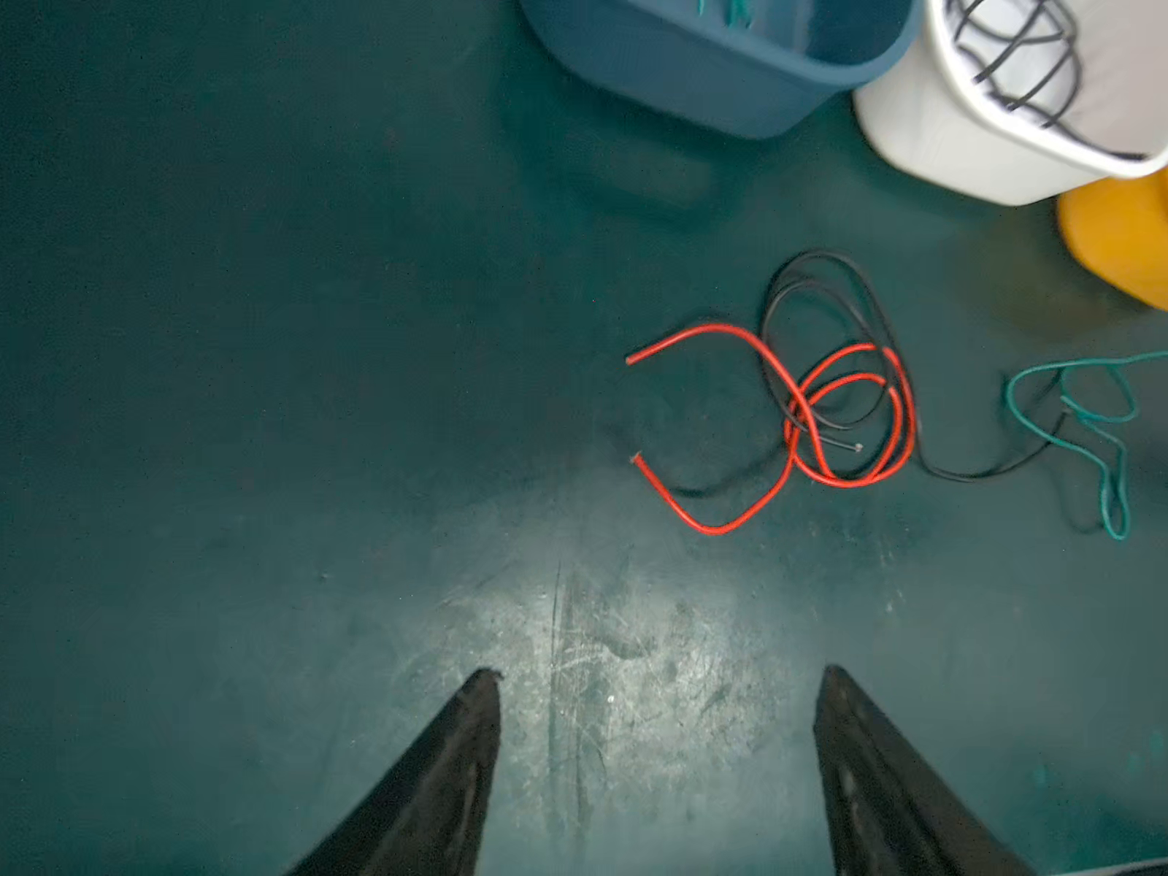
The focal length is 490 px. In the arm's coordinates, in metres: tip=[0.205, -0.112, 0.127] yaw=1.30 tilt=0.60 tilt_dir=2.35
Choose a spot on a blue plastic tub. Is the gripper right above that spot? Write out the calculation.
Blue plastic tub: pixel (738, 77)
Where the gripper would land: (556, 565)
Offset right in the image ≈ 0.058 m
Offset up in the image ≈ 0.175 m
Image right, in the arm's axes = (cos(yaw), sin(yaw)) = (cos(1.30), sin(1.30)) = (0.267, 0.964)
Image up, in the arm's axes = (-sin(yaw), cos(yaw)) = (-0.964, 0.267)
Move = offset right × image right + offset up × image up = 0.058 × (0.267, 0.964) + 0.175 × (-0.964, 0.267) = (-0.153, 0.103) m
Target = tip + move = (0.205, -0.112) + (-0.153, 0.103) = (0.052, -0.009) m
Distance to move = √((-0.153)² + 0.103²) = 0.184 m
Lined up (within 0.02 m)? 0.184 ≥ 0.02, so no
